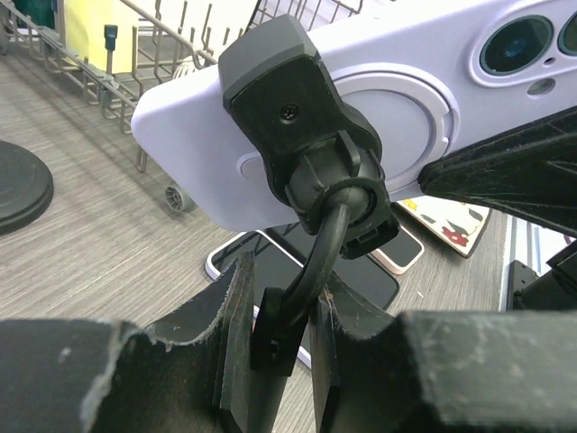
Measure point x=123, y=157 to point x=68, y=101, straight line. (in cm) Roughly 11.3 centimeters.
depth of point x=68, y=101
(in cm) Roughly 41.3 centimeters.
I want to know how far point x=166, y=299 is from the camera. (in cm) Roughly 28.3 centimeters.
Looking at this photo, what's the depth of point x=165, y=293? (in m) Roughly 0.287 meters.
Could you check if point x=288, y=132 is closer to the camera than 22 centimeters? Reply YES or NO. YES.
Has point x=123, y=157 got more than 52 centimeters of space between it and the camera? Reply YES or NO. NO.
